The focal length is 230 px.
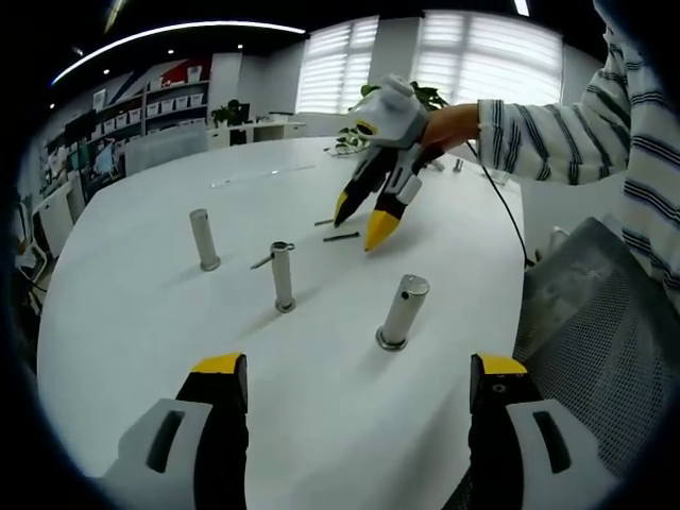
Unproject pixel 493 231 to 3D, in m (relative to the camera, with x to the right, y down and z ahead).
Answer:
(0.299, -0.062, 0.418)

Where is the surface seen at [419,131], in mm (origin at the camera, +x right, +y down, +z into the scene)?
(72, -143, 215)

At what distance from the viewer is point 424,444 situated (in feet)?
0.353

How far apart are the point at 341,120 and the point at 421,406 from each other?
3.572 m

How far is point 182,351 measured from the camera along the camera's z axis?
0.132 metres

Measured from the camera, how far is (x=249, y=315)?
17.8 centimetres

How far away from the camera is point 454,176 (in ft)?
2.713

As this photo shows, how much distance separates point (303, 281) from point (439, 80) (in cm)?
279.0

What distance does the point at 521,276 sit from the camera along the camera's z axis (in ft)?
0.950

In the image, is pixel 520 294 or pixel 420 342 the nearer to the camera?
pixel 420 342

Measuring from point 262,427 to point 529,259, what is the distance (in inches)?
104.65

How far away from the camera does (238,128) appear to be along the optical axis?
2466 mm

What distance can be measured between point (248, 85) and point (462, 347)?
19.557ft

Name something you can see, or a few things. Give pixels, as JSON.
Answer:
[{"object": "mesh chair", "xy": [595, 308]}, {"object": "striped sleeve", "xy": [551, 128]}]

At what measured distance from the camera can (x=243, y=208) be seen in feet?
1.111

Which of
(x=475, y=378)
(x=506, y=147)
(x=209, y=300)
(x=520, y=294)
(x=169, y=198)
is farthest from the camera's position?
(x=169, y=198)

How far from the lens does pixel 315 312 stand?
19.4cm

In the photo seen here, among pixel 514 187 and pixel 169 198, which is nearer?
pixel 169 198
